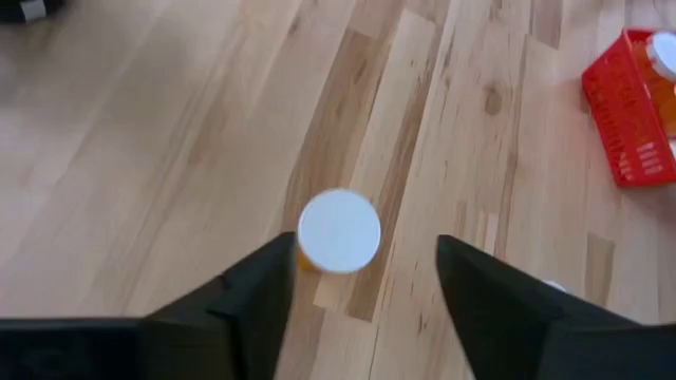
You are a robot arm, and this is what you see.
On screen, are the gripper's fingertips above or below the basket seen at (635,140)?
The gripper's fingertips appear below the basket seen at (635,140) in the photo.
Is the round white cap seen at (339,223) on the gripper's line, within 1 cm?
Nope
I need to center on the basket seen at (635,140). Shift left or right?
For the basket seen at (635,140), it's right.
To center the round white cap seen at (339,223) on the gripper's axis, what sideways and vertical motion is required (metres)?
It's 0.01 m to the left and 0.02 m down in the gripper's frame.
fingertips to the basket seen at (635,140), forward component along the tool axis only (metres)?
Close to 0.21 m.
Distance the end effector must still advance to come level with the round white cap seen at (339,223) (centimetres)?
7 cm or so.
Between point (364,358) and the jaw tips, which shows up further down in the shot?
Point (364,358) is further down in the shot.
